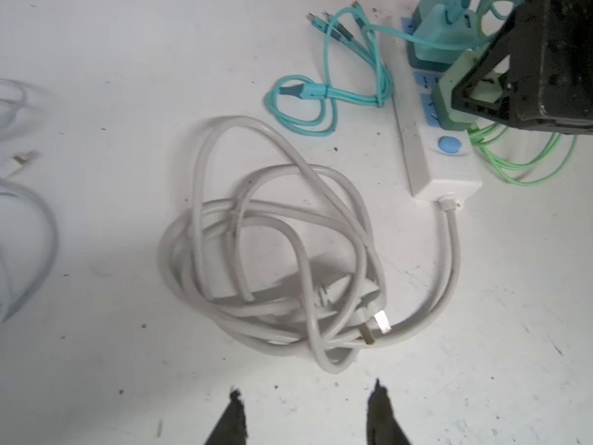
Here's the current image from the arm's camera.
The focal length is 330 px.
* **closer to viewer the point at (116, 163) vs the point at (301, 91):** the point at (116, 163)
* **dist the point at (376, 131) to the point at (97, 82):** 0.231m
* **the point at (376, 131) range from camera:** 0.302m
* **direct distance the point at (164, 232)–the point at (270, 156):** 0.097m
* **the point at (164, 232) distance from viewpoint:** 0.225m
